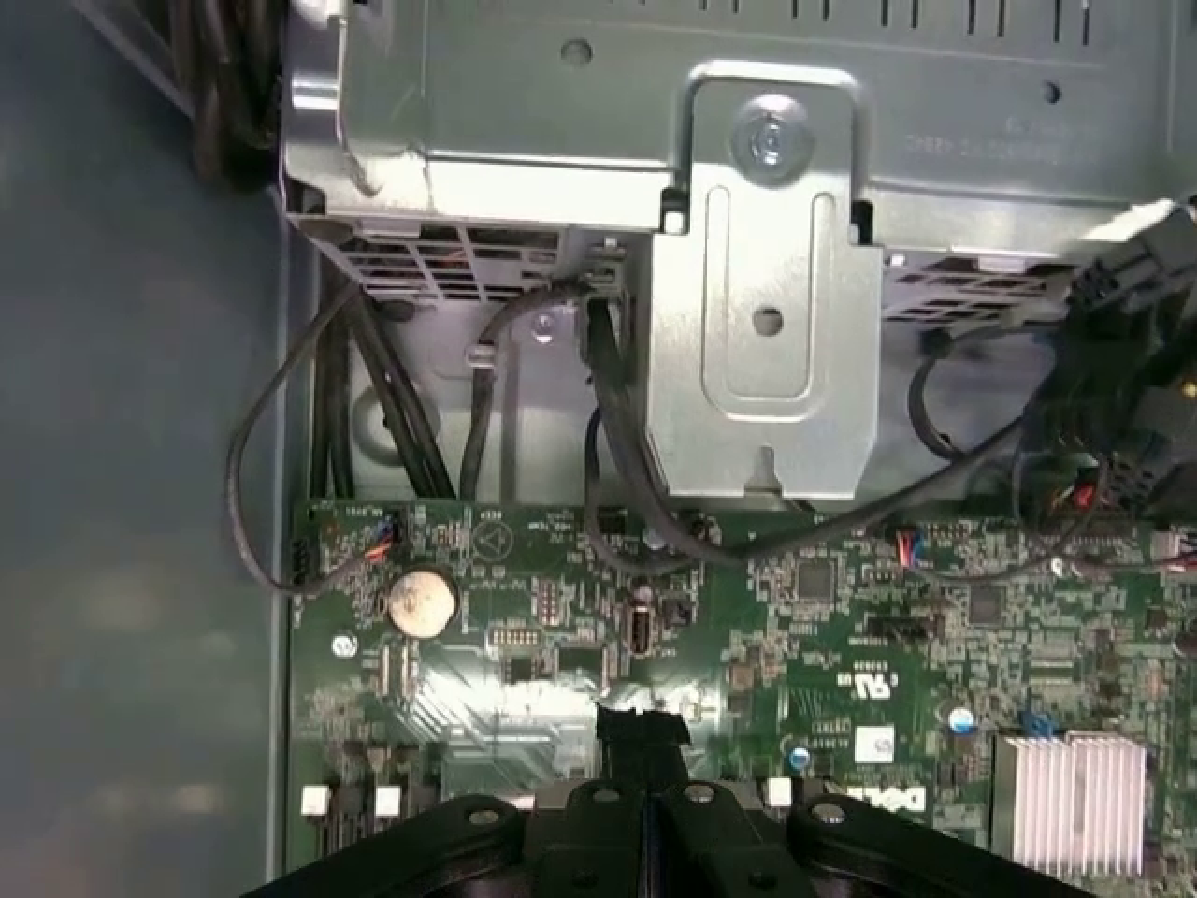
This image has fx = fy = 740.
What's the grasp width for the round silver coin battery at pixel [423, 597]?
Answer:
Maybe 20 mm.
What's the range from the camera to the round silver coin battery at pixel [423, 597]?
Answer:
It's about 222 mm away.
